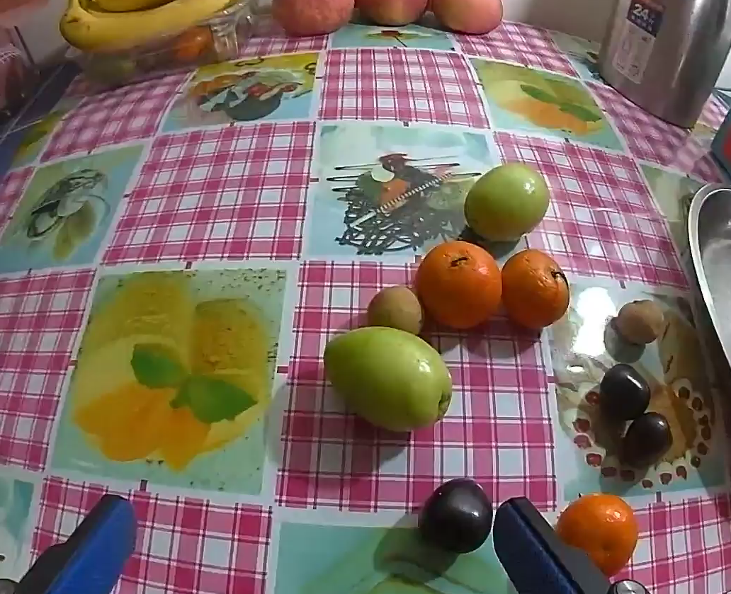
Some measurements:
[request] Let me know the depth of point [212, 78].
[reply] Its depth is about 33.9 cm.
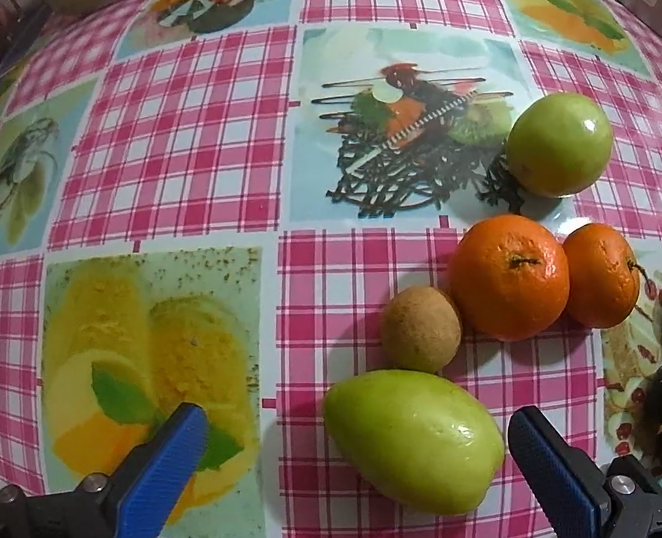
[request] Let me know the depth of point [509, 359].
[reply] Its depth is about 11.6 cm.
